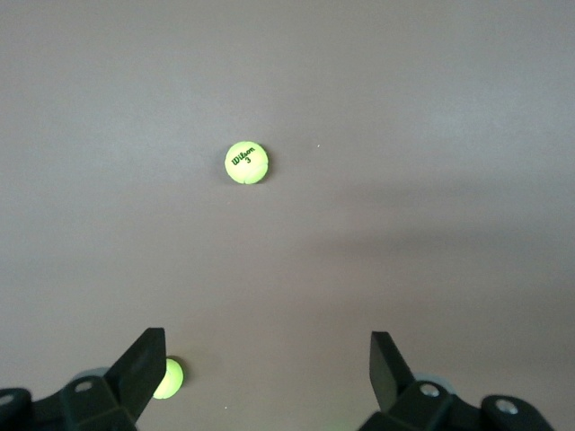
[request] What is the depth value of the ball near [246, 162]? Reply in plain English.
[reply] The range from the camera to the ball near [246, 162] is 21.3 inches.
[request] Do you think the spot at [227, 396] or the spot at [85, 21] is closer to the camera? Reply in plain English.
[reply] Of the two, the spot at [227, 396] and the spot at [85, 21], the one nearest the camera is the spot at [85, 21].
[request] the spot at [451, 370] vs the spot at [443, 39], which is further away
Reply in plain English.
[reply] For the spot at [451, 370] versus the spot at [443, 39], the deeper object is the spot at [451, 370].
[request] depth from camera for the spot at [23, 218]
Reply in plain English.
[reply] The camera is separated from the spot at [23, 218] by 24.3 inches.
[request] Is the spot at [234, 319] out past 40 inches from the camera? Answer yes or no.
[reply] No.
